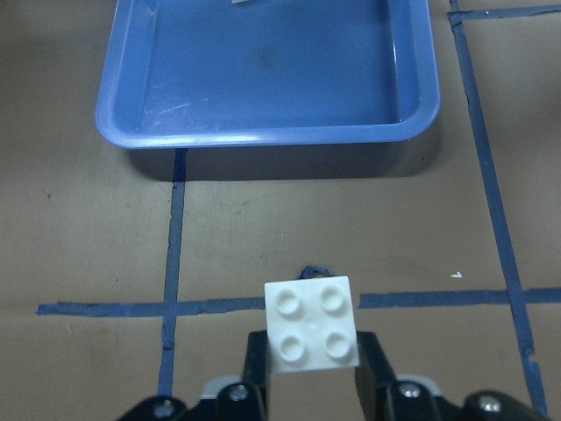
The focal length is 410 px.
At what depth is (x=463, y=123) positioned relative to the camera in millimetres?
320

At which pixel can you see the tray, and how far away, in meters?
(263, 71), 0.356 meters

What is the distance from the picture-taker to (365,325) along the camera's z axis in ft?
0.903

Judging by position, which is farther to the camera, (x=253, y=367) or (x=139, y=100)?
(x=139, y=100)

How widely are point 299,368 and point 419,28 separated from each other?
286mm

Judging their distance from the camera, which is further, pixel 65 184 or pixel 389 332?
pixel 65 184

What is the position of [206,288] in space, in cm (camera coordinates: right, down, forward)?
(-5.8, 5.9, 29.5)

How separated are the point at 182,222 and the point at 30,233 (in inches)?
4.98

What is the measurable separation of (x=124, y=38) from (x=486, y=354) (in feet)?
1.215

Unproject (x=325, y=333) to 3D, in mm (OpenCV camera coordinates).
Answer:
(14, 44, 142)

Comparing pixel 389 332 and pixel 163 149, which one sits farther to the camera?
pixel 163 149

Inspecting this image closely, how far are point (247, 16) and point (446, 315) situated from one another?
1.018ft

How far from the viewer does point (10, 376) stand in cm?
28.7

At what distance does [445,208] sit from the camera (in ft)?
0.978

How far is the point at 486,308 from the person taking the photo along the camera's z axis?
10.69 inches

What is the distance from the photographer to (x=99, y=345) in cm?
28.9

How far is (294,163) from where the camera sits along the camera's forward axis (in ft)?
1.059

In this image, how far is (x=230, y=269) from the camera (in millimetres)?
298
